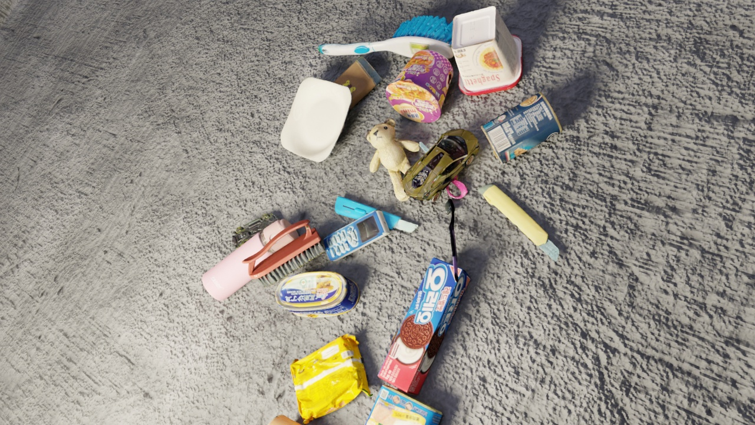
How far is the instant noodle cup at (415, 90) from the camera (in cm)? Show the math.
Edge pixels: (446, 58), (402, 116)
True span parallel to the image plane: about 13.5 cm
Span in the image = sqrt((446 - 402)^2 + (116 - 58)^2) = 73 px
Focal length: about 540 px
Distance = focal length * true span / span in the image = 540 * 13.5 / 73 = 99.9 cm
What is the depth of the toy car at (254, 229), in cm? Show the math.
Edge pixels: (232, 241), (272, 213)
True span parallel to the image plane: about 10.0 cm
Span in the image = sqrt((272 - 232)^2 + (241 - 213)^2) = 49 px
Distance = focal length * true span / span in the image = 540 * 10.0 / 49 = 110.2 cm
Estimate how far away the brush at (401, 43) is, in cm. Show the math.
Edge pixels: (318, 47), (451, 49)
True span parallel to the image plane: about 27.0 cm
Span in the image = sqrt((451 - 318)^2 + (49 - 47)^2) = 133 px
Distance = focal length * true span / span in the image = 540 * 27.0 / 133 = 109.6 cm
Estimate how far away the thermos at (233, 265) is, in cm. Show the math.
Edge pixels: (205, 289), (290, 224)
True span parallel to the image plane: about 20.9 cm
Span in the image = sqrt((290 - 205)^2 + (289 - 224)^2) = 107 px
Distance = focal length * true span / span in the image = 540 * 20.9 / 107 = 105.5 cm
